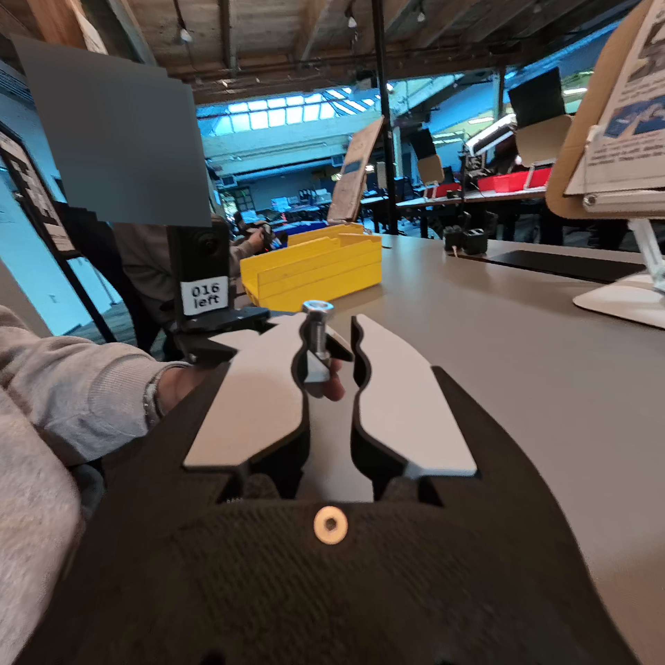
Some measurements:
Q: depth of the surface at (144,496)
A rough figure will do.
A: about 6 centimeters
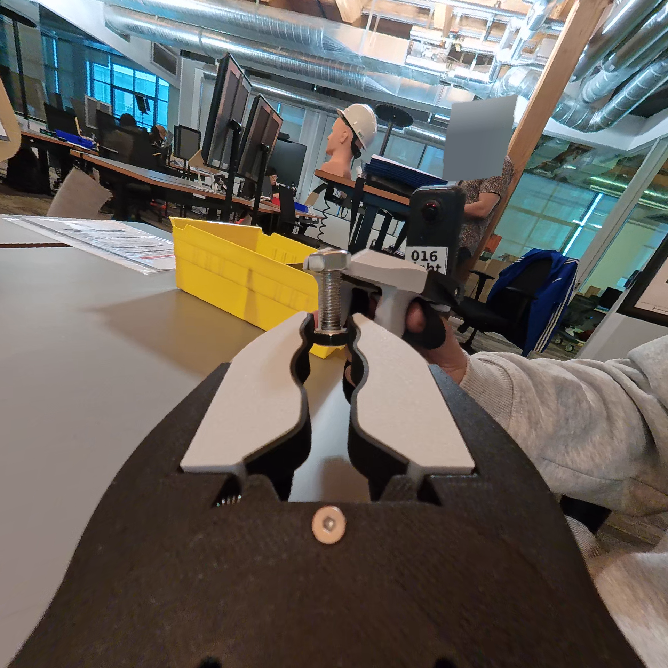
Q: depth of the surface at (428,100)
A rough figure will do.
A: about 416 centimeters
